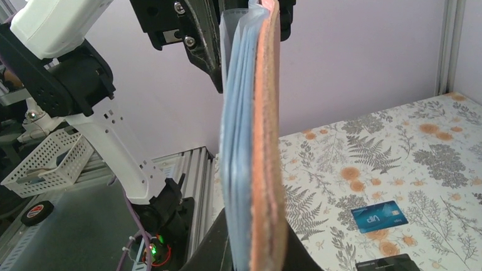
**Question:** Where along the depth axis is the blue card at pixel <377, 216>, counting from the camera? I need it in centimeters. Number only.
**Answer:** 50.0

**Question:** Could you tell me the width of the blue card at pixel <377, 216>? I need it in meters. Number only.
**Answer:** 0.048

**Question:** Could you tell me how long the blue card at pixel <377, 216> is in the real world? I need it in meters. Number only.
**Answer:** 0.085

